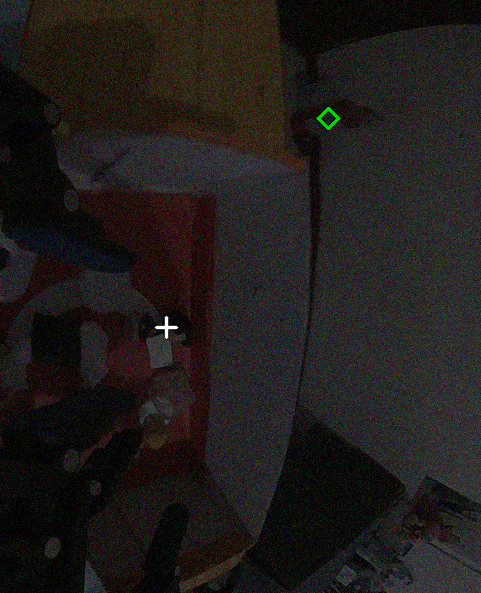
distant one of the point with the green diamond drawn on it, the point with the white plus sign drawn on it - the point with the green diamond drawn on it
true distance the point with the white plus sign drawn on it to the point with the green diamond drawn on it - 46.5 inches
